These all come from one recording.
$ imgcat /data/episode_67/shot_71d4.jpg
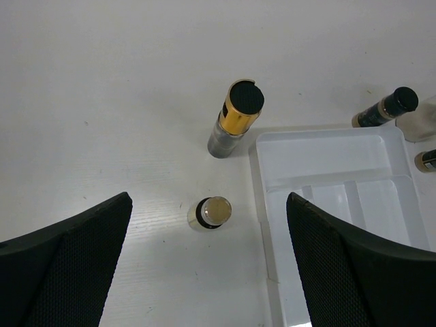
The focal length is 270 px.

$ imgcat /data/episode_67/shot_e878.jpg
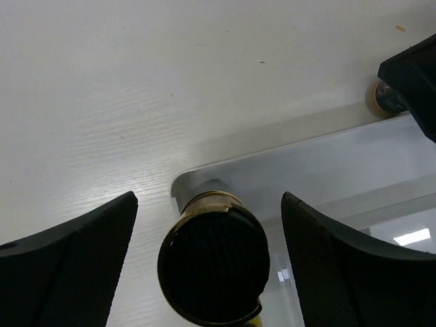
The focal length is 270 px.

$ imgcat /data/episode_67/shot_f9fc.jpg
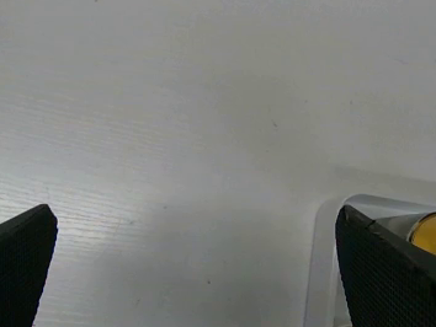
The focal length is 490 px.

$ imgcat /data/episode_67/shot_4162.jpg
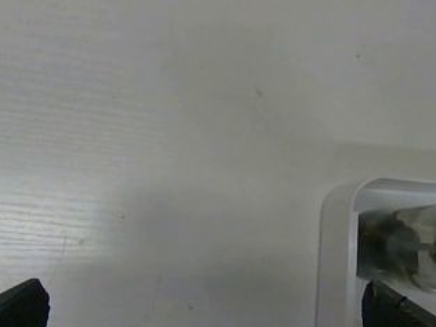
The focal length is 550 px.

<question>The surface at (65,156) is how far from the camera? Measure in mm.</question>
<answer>291 mm</answer>
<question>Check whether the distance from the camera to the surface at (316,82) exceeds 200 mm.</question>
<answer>yes</answer>
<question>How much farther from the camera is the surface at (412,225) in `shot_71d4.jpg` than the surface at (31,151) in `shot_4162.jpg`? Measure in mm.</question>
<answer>168 mm</answer>
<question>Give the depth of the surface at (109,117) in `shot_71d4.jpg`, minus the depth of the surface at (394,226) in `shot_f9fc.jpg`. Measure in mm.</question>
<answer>145 mm</answer>
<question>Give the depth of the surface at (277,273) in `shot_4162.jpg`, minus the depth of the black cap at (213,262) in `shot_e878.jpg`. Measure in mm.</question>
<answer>209 mm</answer>
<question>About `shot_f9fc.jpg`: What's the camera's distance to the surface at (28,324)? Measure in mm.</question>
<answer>128 mm</answer>
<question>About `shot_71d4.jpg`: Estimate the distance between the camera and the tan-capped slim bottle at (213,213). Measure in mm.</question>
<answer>263 mm</answer>
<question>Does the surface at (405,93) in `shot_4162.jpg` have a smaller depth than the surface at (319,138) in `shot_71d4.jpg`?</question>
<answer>yes</answer>
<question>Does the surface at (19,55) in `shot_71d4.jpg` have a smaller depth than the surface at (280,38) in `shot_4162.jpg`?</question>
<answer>no</answer>
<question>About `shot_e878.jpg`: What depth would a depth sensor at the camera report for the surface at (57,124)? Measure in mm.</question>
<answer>260 mm</answer>
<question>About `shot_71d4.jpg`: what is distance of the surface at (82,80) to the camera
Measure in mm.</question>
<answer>425 mm</answer>
